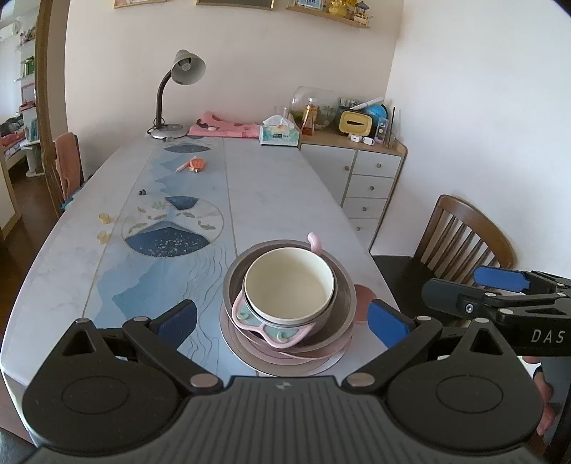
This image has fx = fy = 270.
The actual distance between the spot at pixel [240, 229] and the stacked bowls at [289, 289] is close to 29.9 cm.
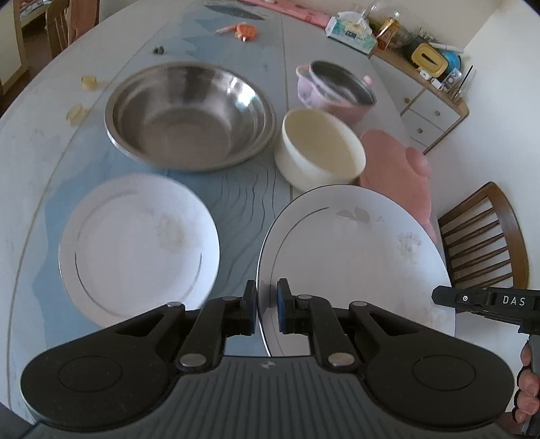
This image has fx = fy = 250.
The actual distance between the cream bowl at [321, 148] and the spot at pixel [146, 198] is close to 22.9 cm.
